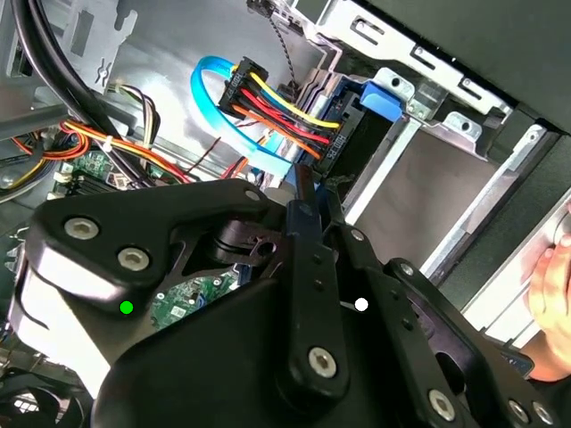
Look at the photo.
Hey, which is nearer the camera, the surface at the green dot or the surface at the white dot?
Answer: the surface at the green dot
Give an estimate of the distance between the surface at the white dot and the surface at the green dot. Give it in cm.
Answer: roughly 5.9 cm
